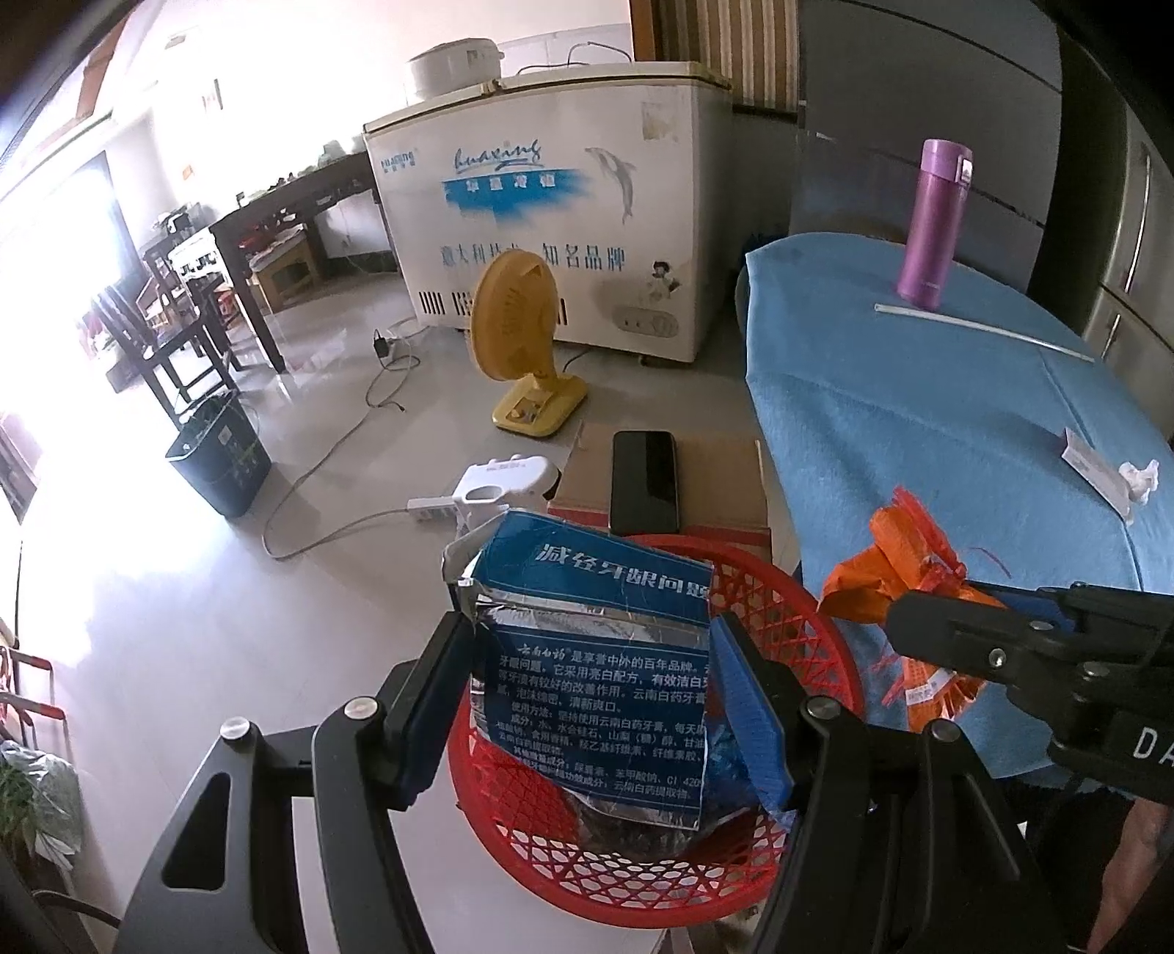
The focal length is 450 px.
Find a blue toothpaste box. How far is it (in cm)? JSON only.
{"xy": [595, 661], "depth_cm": 10.4}
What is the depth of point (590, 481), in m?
0.48
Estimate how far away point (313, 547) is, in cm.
99.9
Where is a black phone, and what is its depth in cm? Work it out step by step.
Location: (645, 480)
Edge pixels: (611, 483), (677, 483)
Size in the image = 677 - 611 = 66 px
Physical size ≈ 7.2 cm
Distance = focal length * physical size / size in the image = 450 * 7.2 / 66 = 49.1 cm
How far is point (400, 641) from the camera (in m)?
0.83
